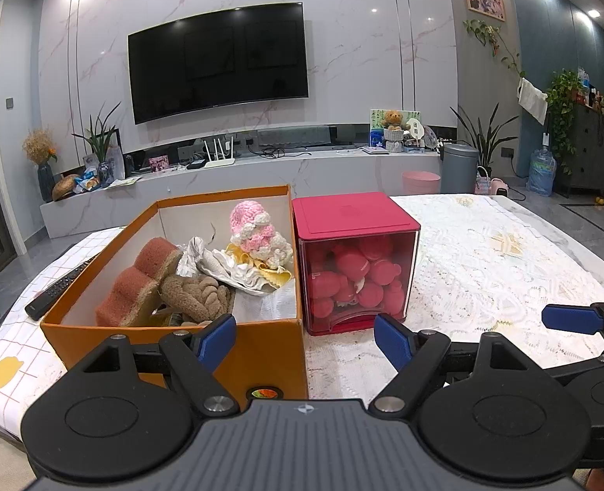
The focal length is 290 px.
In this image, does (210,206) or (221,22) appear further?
(221,22)

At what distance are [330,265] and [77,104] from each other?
2.405 m

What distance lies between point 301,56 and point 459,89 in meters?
1.208

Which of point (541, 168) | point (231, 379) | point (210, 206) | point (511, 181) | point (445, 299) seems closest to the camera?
point (231, 379)

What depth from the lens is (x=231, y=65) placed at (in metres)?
1.508

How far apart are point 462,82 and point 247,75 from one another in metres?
1.555

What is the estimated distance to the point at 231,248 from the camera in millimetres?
341

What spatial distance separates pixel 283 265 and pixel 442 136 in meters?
2.099

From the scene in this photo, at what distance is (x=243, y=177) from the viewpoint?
1.698 m

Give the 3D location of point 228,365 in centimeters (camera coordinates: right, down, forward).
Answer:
(-4.4, 7.1, 15.8)

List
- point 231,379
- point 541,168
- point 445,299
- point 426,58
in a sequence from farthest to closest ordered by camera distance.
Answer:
point 541,168, point 426,58, point 445,299, point 231,379

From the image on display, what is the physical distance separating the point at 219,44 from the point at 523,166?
2.656m

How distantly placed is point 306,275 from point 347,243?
0.151 feet

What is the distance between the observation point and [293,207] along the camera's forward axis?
30.0cm

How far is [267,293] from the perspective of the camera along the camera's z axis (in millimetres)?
306

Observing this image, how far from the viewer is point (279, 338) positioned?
5.85 inches

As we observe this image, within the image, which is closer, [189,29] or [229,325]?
[229,325]

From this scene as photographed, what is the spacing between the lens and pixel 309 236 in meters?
0.236

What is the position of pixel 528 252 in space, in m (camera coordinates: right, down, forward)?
(0.403, 0.011, 0.402)

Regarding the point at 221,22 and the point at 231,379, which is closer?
the point at 231,379

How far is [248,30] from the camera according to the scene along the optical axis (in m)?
1.405

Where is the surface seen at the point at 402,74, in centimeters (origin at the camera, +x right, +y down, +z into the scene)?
(69.4, -119.0, 168.2)

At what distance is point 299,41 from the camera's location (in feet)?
4.821
